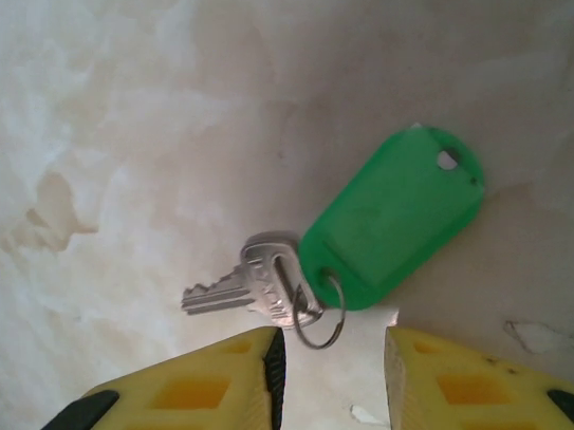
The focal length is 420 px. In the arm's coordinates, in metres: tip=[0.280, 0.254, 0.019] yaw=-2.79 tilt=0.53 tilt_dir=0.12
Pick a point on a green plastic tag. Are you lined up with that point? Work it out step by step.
Green plastic tag: pixel (396, 218)
Going straight down, the gripper lands at: (349, 327)
Gap right in the image ≈ 0.011 m
Gap up in the image ≈ 0.031 m
Image right, in the arm's axes = (cos(yaw), sin(yaw)) = (cos(-2.79), sin(-2.79)) = (-0.939, -0.344)
Image up, in the arm's axes = (-sin(yaw), cos(yaw)) = (0.344, -0.939)
Move = gap right × image right + gap up × image up = 0.011 × (-0.939, -0.344) + 0.031 × (0.344, -0.939) = (0.000, -0.033) m
Target = tip + move = (0.280, 0.254) + (0.000, -0.033) = (0.280, 0.221) m
Length of the move = √(0.000² + (-0.033)²) = 0.033 m
Lined up (within 0.02 m)? 0.033 ≥ 0.02, so no
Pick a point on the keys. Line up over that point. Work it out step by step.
Keys: pixel (244, 283)
Going straight down, the gripper lands at: (349, 327)
Gap right in the image ≈ -0.031 m
Gap up in the image ≈ 0.003 m
Image right, in the arm's axes = (cos(yaw), sin(yaw)) = (cos(-2.79), sin(-2.79)) = (-0.939, -0.344)
Image up, in the arm's axes = (-sin(yaw), cos(yaw)) = (0.344, -0.939)
Move = gap right × image right + gap up × image up = -0.031 × (-0.939, -0.344) + 0.003 × (0.344, -0.939) = (0.030, 0.008) m
Target = tip + move = (0.280, 0.254) + (0.030, 0.008) = (0.310, 0.262) m
Length of the move = √(0.030² + 0.008²) = 0.031 m
Lined up before moving (within 0.02 m)? 0.031 ≥ 0.02, so no
